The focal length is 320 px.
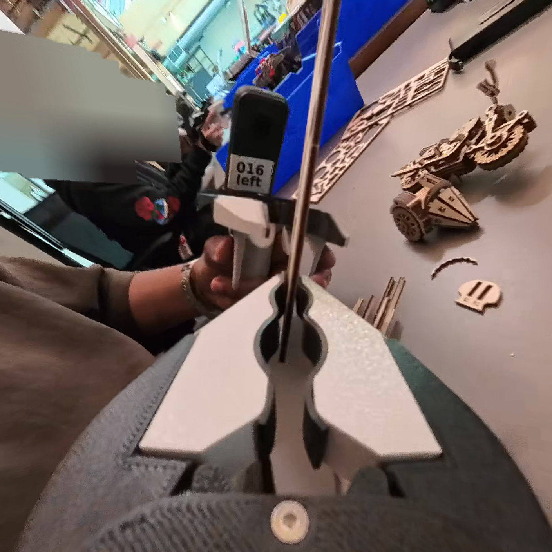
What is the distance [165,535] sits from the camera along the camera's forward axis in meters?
0.046

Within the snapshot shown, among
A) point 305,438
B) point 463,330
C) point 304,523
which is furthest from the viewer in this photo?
point 463,330

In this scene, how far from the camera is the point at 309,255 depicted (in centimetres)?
39.2

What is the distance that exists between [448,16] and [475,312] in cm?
64.1

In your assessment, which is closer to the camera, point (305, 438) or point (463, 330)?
point (305, 438)

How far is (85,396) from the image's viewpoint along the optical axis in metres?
0.265

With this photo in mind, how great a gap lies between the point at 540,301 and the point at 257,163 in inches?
9.22

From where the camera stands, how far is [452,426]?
6.4 centimetres

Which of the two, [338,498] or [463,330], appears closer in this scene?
[338,498]

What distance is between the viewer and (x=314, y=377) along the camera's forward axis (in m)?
0.083

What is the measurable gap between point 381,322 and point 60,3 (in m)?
6.654

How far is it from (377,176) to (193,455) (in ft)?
1.327

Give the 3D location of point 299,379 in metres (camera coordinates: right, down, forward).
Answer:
(0.022, 0.092, 0.271)

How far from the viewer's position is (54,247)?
2.748ft

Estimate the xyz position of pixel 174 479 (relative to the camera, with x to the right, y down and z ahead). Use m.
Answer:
(-0.019, 0.038, 0.057)

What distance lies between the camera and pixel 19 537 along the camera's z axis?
17.5 centimetres

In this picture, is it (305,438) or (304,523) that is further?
(305,438)

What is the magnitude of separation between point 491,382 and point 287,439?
15.1 centimetres

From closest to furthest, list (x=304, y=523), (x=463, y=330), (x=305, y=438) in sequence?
(x=304, y=523) → (x=305, y=438) → (x=463, y=330)

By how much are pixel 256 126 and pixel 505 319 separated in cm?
23.5

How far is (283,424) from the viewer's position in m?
0.251

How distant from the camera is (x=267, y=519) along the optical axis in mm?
47

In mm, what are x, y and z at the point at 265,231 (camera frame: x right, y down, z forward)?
(-4, -20, 150)
